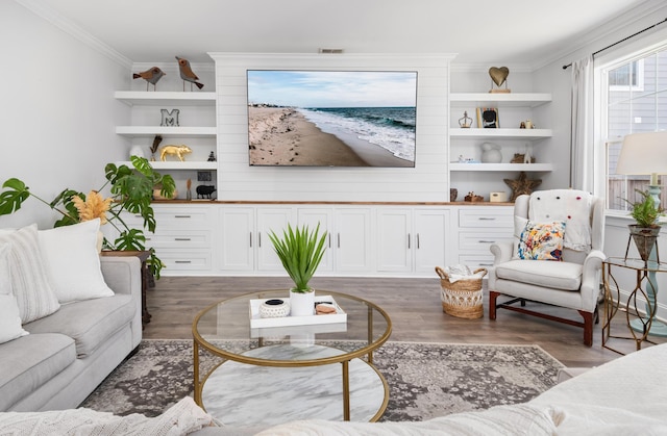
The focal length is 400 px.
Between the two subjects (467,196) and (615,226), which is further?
(467,196)

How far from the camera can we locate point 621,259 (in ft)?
9.09

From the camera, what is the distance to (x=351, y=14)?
3.64m

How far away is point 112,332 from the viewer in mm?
2113

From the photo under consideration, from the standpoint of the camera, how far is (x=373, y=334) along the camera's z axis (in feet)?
5.87

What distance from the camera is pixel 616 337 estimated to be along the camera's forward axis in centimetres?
278

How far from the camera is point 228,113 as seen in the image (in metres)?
4.81

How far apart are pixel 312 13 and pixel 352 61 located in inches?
48.5

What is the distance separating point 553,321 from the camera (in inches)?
116

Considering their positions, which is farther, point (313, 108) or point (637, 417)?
point (313, 108)

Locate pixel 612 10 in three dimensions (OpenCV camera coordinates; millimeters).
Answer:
(2502, -1862, 3553)

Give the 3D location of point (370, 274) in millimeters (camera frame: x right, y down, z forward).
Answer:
(444, 675, 4750)

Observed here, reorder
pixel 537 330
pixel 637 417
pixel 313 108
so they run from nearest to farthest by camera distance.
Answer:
pixel 637 417
pixel 537 330
pixel 313 108

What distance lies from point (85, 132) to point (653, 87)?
18.0 ft

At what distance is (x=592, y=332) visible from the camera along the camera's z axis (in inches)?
105

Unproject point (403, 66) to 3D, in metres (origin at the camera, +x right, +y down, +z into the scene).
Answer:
(0.85, -1.84, 4.79)

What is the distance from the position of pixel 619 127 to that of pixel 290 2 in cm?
337

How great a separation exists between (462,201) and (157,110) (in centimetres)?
415

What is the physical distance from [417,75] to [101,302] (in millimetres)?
3990

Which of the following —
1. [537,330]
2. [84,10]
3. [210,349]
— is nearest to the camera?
[210,349]

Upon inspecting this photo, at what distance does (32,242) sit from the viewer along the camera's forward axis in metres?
2.04

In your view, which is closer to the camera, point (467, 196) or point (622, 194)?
point (622, 194)

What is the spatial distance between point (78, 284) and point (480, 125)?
4653 millimetres
